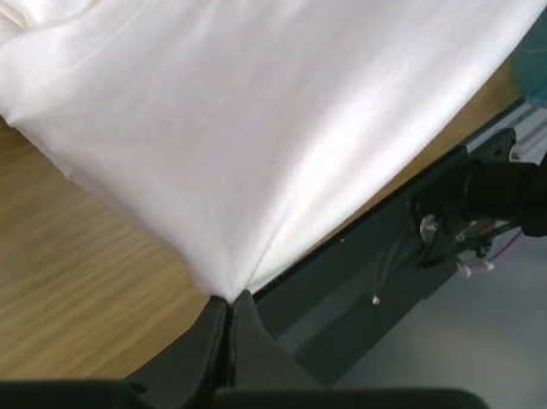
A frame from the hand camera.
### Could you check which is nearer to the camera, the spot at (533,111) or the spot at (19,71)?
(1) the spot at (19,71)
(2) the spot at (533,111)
1

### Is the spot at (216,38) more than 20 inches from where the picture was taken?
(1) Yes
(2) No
2

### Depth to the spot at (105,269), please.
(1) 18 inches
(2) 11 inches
2

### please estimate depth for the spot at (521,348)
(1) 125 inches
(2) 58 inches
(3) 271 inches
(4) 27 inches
4

